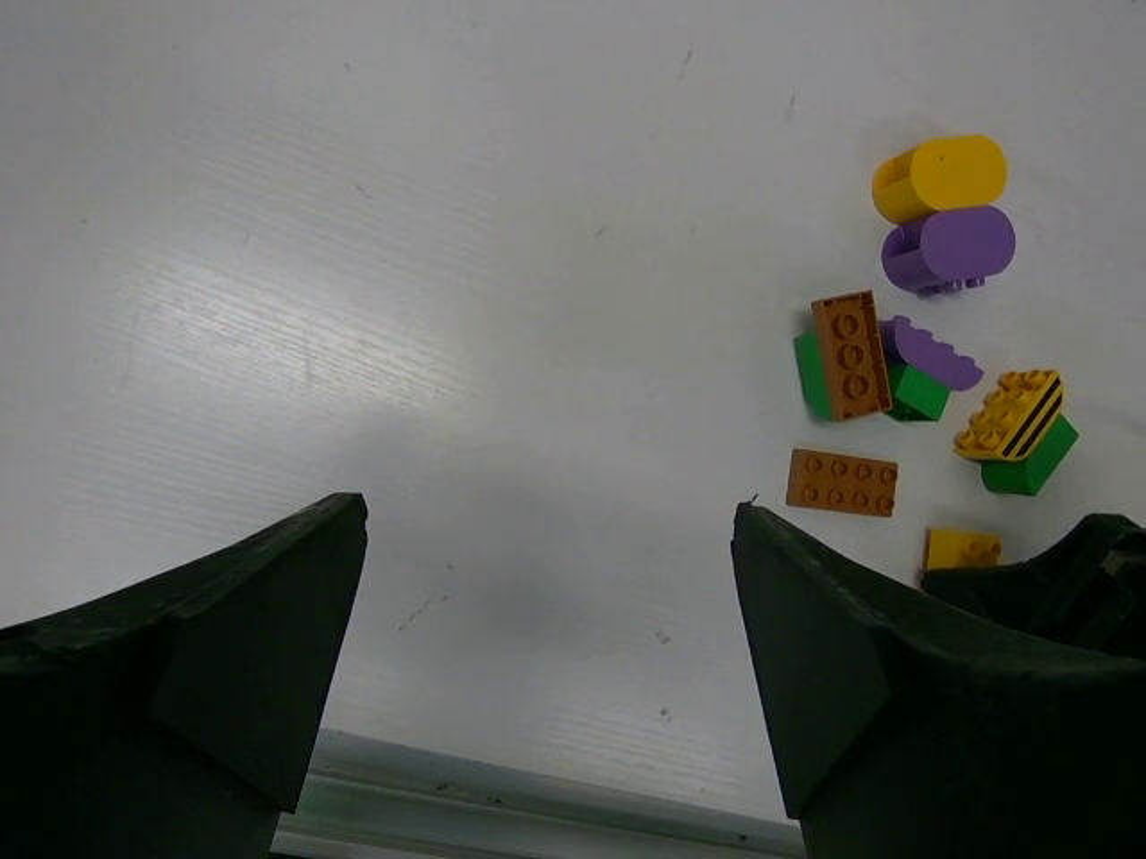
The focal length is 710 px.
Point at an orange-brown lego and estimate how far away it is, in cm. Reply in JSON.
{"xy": [826, 482], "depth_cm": 38.5}
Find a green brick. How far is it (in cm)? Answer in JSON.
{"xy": [1009, 478], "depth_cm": 40.2}
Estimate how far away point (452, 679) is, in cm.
34.2
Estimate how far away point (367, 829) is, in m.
0.339
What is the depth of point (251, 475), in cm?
31.6
